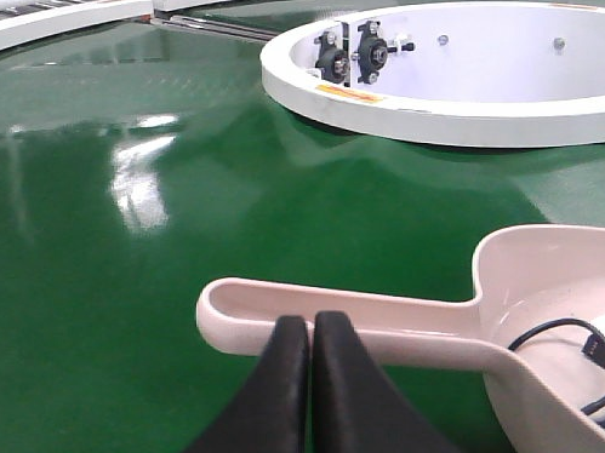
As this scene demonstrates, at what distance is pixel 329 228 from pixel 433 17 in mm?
741

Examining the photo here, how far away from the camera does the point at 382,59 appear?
1029mm

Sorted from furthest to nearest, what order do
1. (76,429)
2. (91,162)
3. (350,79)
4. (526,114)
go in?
(350,79) > (91,162) > (526,114) > (76,429)

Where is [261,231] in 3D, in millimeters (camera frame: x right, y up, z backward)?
(-32, -4, -462)

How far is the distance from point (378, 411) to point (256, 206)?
42.2cm

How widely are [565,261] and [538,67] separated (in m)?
0.788

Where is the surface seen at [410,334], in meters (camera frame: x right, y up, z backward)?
(0.041, -0.041, -0.230)

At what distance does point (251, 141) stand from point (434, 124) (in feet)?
0.619

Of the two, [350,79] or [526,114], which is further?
[350,79]

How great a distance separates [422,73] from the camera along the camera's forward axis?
1.092 metres

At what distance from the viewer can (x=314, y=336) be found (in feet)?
0.336

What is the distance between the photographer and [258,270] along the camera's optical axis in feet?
1.366

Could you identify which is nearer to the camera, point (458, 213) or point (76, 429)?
point (76, 429)

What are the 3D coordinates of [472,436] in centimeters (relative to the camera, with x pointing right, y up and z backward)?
(8.0, -9.9, -28.7)

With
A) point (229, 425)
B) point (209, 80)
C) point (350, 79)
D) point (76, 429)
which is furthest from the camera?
point (350, 79)

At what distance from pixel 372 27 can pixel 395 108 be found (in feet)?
1.599

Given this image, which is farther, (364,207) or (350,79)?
(350,79)

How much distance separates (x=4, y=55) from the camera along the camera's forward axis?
1015 mm

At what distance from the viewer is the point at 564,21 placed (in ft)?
3.276

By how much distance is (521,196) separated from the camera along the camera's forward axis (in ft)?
1.612

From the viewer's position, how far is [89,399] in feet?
1.044

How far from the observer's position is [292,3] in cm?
140.6

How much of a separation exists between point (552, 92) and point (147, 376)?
3.113ft
